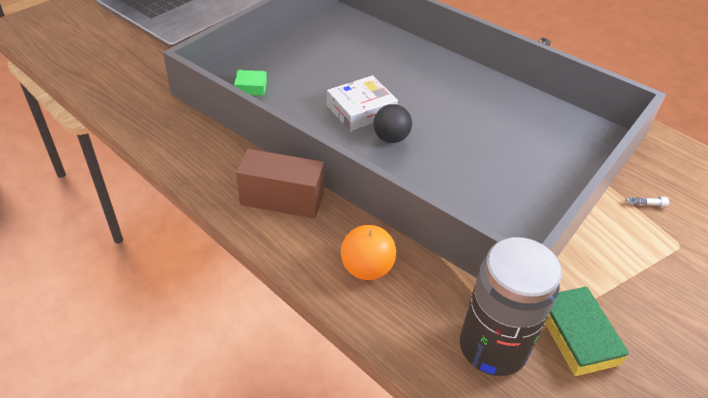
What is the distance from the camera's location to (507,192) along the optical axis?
848mm

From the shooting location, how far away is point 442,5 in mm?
1045

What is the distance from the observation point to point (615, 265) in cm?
77.3

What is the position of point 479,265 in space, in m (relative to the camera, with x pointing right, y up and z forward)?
(0.145, -0.076, 0.733)

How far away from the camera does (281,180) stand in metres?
0.771

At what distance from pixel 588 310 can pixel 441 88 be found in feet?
1.464

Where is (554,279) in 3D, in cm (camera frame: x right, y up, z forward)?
(18.1, -7.3, 57.2)

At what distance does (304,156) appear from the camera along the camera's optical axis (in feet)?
2.736

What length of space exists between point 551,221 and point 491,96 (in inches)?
10.49

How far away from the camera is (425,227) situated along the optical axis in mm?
757

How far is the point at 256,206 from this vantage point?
2.667ft

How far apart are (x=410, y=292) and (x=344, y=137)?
0.904 feet

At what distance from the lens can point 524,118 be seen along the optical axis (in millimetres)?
961

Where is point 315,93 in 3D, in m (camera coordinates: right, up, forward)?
(-0.060, 0.164, 0.982)

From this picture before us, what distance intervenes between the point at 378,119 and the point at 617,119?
37.2cm

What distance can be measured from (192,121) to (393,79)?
32.1 centimetres

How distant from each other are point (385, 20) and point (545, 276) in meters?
0.694

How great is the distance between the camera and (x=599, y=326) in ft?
2.229
